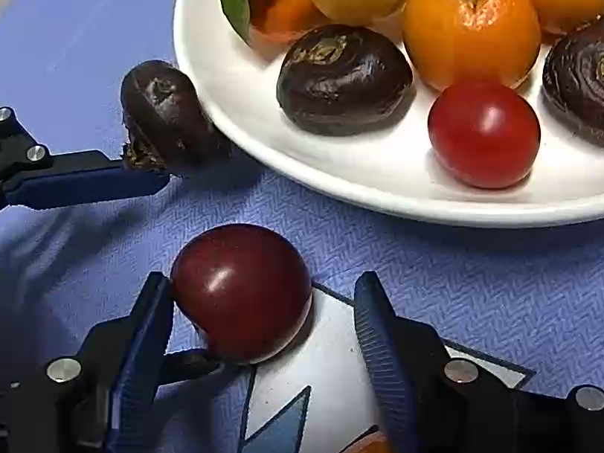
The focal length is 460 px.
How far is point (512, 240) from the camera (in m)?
0.12
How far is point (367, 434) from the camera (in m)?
0.11
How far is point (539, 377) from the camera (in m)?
0.10
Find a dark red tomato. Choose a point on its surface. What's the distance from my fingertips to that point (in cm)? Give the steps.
Where the fingertips would meet: at (268, 293), depth ≈ 12.9 cm
Dark red tomato: at (244, 294), depth ≈ 11.7 cm
Forward = object depth - fingertip depth = 11.7 - 12.9 = -1.2 cm
Right of the fingertips ≈ -0.6 cm
Down from the fingertips ≈ -0.3 cm
Straight-line distance = sqrt(forward^2 + right^2 + down^2) = sqrt((-1.2)^2 + (-0.6)^2 + (-0.3)^2) = 1.4 cm
